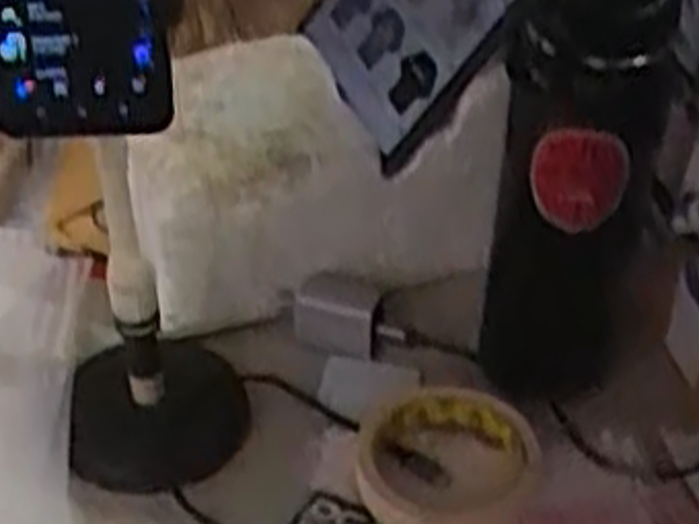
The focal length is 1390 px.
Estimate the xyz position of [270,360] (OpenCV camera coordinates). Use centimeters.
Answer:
(-4.8, 5.9, 83.1)

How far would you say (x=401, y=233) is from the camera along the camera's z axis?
831 millimetres

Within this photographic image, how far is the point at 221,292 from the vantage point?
79.6 centimetres

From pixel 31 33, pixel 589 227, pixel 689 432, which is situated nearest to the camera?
pixel 31 33

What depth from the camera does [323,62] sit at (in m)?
0.86

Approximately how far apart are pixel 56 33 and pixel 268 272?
0.28 m

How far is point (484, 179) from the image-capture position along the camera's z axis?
2.764 feet

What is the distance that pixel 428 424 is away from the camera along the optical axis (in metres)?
0.76

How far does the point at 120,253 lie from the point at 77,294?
172 millimetres

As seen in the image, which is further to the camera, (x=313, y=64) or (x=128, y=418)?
(x=313, y=64)

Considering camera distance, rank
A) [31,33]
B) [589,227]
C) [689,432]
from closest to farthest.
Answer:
1. [31,33]
2. [589,227]
3. [689,432]

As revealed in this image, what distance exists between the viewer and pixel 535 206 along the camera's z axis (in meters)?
0.71

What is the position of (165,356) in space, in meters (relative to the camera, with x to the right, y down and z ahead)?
(-0.107, 0.055, 0.798)

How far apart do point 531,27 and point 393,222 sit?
0.19 meters

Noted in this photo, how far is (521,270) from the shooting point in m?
0.75

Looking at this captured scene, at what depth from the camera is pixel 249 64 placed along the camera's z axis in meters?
0.82

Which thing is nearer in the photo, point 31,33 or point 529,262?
point 31,33

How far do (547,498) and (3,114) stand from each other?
351 mm

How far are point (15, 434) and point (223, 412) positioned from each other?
11.8 cm

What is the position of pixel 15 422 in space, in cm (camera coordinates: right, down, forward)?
(-19.0, 9.1, 77.7)

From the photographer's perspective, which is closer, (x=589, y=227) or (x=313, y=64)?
(x=589, y=227)

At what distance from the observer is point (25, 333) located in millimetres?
853
